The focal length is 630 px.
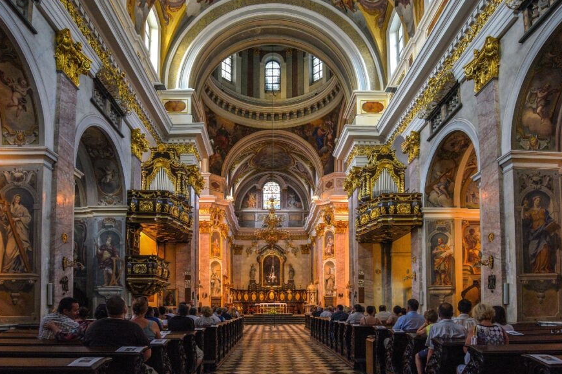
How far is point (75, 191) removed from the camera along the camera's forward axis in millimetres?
14998

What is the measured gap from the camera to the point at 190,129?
67.6 feet

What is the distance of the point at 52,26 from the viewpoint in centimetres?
992

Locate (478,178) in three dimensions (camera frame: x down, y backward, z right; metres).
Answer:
(-0.14, -11.19, 3.51)

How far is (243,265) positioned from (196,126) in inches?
1012

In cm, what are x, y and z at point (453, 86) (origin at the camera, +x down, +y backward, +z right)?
(-204, -1275, 349)

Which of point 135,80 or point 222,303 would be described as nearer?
point 135,80

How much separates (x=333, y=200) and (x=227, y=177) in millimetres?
9274

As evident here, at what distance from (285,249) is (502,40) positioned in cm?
3558

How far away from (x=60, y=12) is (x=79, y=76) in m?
1.18

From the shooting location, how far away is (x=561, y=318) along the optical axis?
365 inches

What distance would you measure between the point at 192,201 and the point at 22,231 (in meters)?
12.0

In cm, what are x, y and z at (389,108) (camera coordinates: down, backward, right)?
(-229, -1816, 315)

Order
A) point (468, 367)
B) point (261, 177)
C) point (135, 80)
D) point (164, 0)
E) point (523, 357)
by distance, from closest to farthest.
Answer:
point (523, 357)
point (468, 367)
point (135, 80)
point (164, 0)
point (261, 177)

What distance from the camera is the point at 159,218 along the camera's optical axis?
14834 mm

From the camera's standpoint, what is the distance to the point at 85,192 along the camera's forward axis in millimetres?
14646

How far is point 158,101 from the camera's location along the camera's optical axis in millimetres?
17901

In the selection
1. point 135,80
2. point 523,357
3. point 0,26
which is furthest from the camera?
point 135,80

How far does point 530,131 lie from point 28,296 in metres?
7.87

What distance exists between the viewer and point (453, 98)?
42.6 feet

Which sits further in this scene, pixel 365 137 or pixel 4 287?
pixel 365 137

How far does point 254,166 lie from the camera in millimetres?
41653

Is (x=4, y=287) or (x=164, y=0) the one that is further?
(x=164, y=0)
